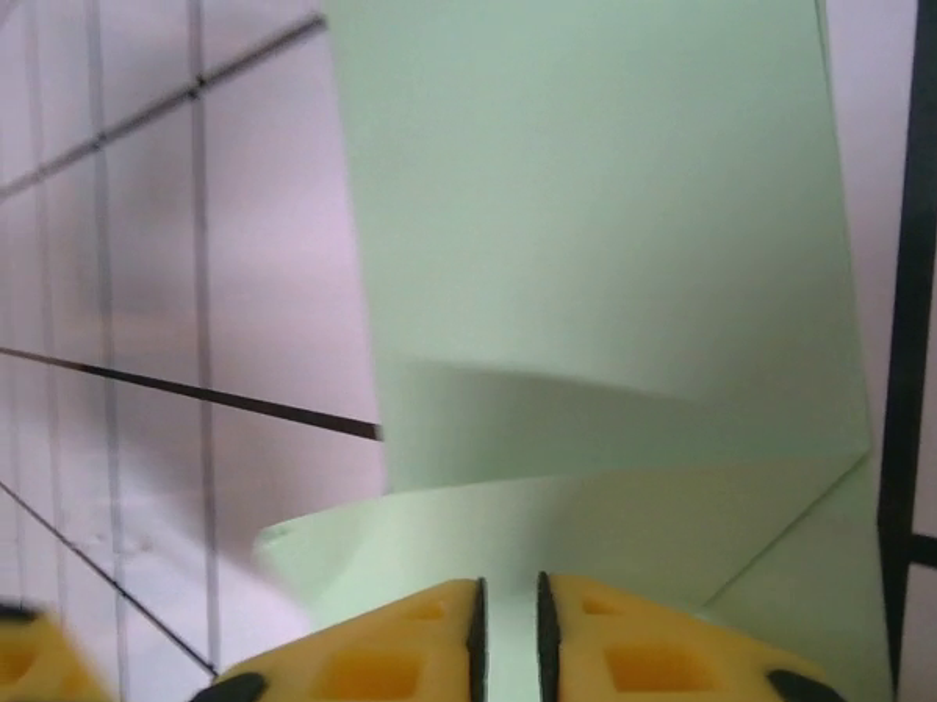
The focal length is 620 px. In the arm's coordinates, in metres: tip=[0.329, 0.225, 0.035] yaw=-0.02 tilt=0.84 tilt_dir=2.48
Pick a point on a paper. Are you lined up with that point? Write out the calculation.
Paper: pixel (596, 183)
Going straight down, the gripper lands at: (592, 576)
Offset right in the image ≈ 0.005 m
Offset up in the image ≈ 0.067 m
Image right, in the arm's axes = (cos(yaw), sin(yaw)) = (cos(-0.02), sin(-0.02)) = (1.000, -0.020)
Image up, in the arm's axes = (-sin(yaw), cos(yaw)) = (0.020, 1.000)
Move = offset right × image right + offset up × image up = 0.005 × (1.000, -0.020) + 0.067 × (0.020, 1.000) = (0.006, 0.067) m
New position = tip + move = (0.329, 0.225) + (0.006, 0.067) = (0.335, 0.292) m
Length of the move = √(0.006² + 0.067²) = 0.067 m
Lined up (within 0.02 m)? 0.067 ≥ 0.02, so no
